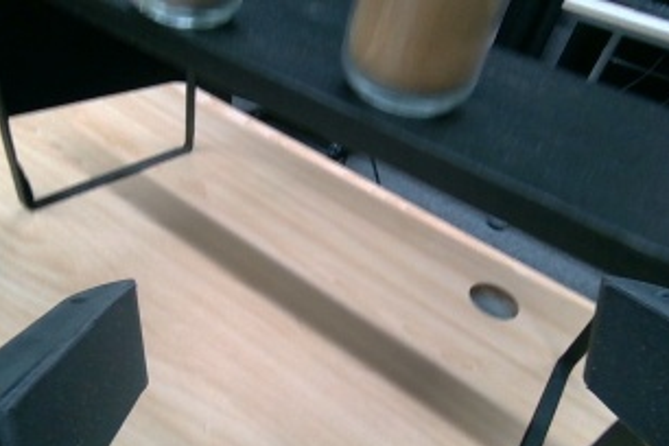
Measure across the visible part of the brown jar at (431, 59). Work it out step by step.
Actual size ≈ 5.6 cm
Edges: (342, 59), (486, 59)
Size in the image = 486 - 342 = 144 px
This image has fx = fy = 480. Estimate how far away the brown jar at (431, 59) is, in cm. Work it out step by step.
Depth = focal length * actual size / size in the image = 480 * 5.6 / 144 = 18.7 cm
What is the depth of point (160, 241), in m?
0.404
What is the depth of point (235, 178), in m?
0.499
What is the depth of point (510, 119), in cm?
20.7
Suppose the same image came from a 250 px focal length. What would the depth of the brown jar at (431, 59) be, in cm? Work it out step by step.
Depth = focal length * actual size / size in the image = 250 * 5.6 / 144 = 9.7 cm
